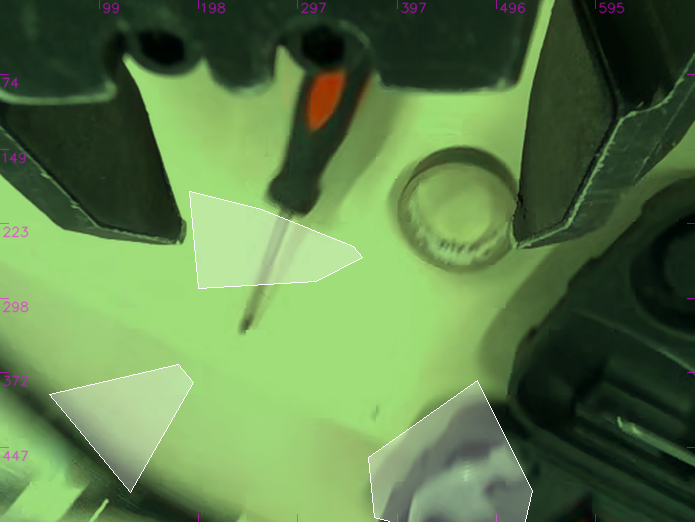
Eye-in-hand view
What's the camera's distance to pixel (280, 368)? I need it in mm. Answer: Approximately 282 mm.
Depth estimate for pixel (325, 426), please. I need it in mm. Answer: Approximately 294 mm.
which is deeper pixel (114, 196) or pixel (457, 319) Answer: Pixel (457, 319).
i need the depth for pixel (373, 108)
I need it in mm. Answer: Approximately 203 mm.
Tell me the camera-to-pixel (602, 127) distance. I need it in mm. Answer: Approximately 59 mm.
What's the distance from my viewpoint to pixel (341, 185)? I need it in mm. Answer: Approximately 221 mm.
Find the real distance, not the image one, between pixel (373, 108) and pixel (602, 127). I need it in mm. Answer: Approximately 151 mm.
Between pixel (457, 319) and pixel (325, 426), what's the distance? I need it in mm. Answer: Approximately 105 mm.
